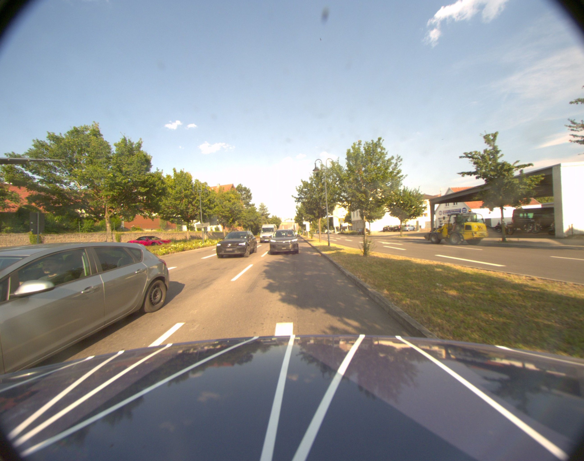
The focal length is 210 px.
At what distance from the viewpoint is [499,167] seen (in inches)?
565

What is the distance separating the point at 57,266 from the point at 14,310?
2.47 ft

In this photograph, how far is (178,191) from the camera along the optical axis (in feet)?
71.1

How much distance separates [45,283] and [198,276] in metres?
5.39

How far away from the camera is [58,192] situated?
11.4 metres

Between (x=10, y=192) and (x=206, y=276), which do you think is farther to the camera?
(x=10, y=192)

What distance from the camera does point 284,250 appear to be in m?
12.4

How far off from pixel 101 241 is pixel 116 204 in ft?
51.0

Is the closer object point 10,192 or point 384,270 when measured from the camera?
point 384,270

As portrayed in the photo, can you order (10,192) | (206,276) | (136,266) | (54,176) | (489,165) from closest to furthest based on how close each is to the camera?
(136,266)
(206,276)
(54,176)
(489,165)
(10,192)

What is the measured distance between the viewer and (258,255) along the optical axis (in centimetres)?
1398

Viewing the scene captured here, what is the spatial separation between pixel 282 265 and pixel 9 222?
2607 cm

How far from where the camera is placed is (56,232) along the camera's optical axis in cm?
2088

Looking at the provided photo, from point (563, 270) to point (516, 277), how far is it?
229cm

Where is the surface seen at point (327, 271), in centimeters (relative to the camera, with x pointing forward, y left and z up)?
(794, -132, -150)

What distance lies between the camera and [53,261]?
2.67 m

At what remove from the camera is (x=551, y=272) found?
6.47 metres

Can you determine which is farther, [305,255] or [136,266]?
[305,255]

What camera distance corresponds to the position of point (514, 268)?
7.21 meters

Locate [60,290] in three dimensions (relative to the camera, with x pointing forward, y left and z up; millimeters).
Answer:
(2740, 3104, -772)

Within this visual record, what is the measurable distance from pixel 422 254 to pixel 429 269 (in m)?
5.40

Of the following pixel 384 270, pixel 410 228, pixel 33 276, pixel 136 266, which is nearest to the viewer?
pixel 33 276

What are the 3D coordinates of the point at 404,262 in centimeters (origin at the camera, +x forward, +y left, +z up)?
(859, -464, -123)
